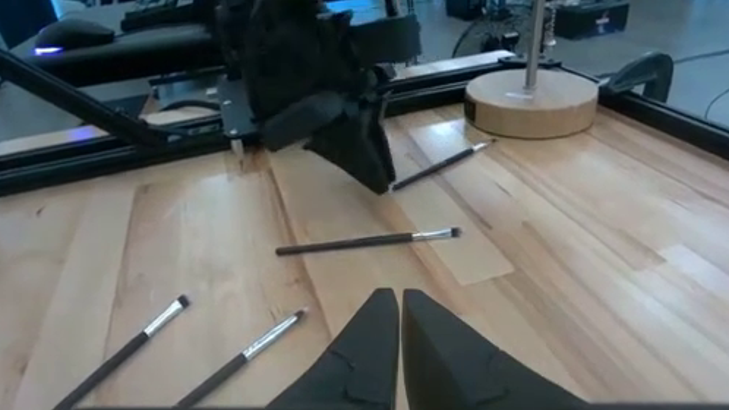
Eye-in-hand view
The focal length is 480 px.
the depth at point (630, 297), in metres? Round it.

0.29 metres

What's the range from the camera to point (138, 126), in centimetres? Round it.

50 centimetres

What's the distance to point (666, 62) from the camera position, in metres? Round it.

0.56 metres

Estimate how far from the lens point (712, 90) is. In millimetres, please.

2745 millimetres

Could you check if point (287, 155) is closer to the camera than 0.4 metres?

No

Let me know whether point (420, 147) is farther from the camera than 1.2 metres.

No

